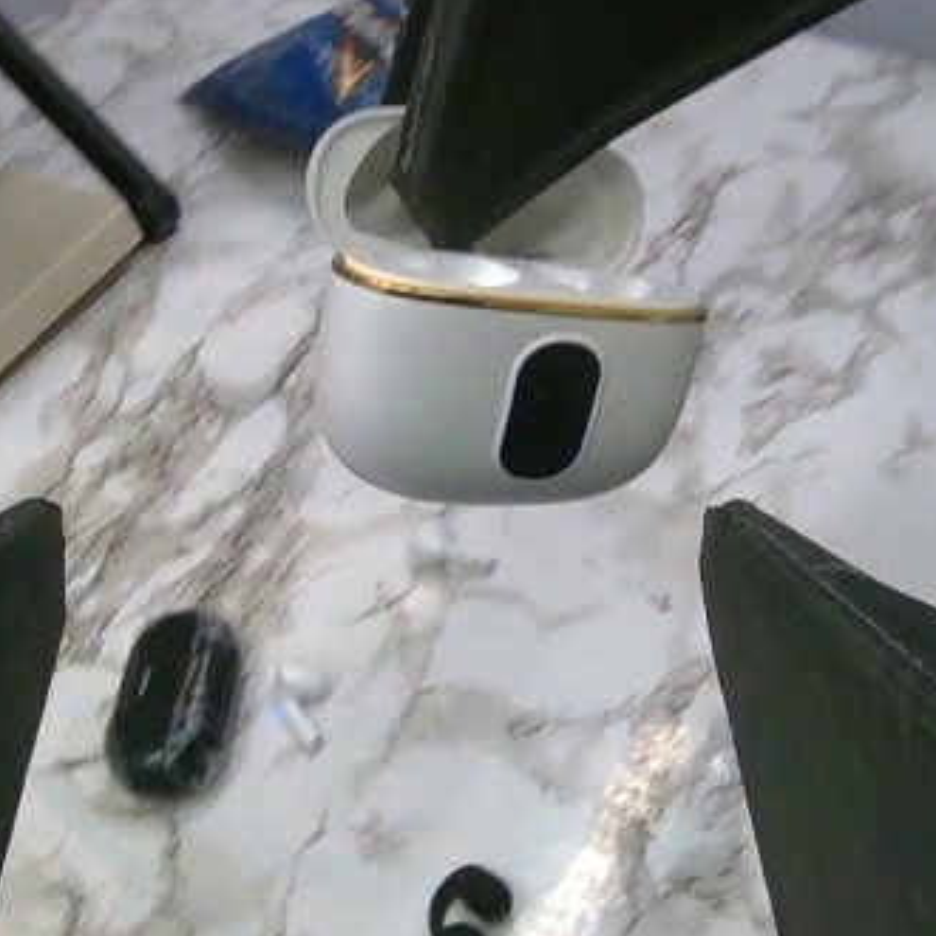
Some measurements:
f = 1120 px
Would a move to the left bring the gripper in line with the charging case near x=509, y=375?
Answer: no
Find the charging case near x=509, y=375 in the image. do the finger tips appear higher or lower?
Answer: lower
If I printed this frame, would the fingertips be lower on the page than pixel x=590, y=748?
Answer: no
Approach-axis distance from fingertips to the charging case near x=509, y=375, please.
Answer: 9 millimeters
